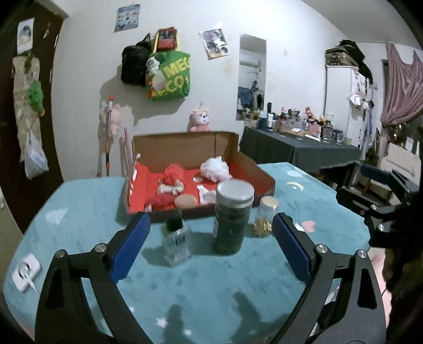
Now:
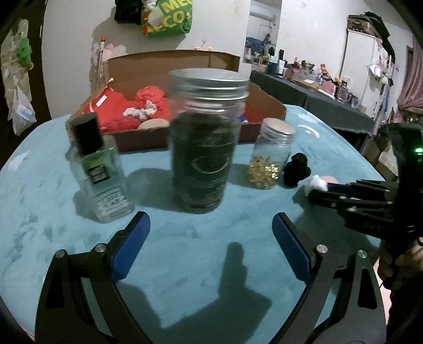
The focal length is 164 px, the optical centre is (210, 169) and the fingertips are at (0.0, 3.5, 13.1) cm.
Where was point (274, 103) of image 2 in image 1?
[267, 177]
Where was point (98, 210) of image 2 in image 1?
[173, 260]
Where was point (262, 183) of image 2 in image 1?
[263, 234]
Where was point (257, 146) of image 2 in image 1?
[258, 214]
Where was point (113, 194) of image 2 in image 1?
[183, 250]
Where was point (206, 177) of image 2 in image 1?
[235, 237]
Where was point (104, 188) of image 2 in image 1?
[180, 248]
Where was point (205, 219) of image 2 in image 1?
[234, 258]
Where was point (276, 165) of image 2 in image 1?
[270, 222]
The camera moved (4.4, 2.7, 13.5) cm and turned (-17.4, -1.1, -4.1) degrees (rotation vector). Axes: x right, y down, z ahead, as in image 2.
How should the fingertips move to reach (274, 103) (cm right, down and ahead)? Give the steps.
Match in image 1: (267, 177)
Lens distortion: too large to triangulate
Depth by eye ≈ 26.7 cm
Right of the camera ≈ 11.9 cm
Down from the camera ≈ -12.1 cm
Offset = (right, down, depth) - fingertips = (11.9, -12.1, 26.7) - (0.0, 3.5, 13.1) = (11.9, -15.6, 13.6) cm
If I closed now, would that point be between the fingertips? no
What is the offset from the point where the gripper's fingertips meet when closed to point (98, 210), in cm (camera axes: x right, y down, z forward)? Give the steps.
Match in image 1: (173, 260)
Lens distortion: too large to triangulate
Depth by eye ≈ 12.4 cm
Right of the camera ≈ -10.5 cm
Down from the camera ≈ 3.9 cm
Offset = (right, down, depth) - fingertips = (-10.5, 3.9, 12.4) - (0.0, 3.5, 13.1) = (-10.5, 0.4, -0.7) cm
If I closed now, would that point be between the fingertips? no
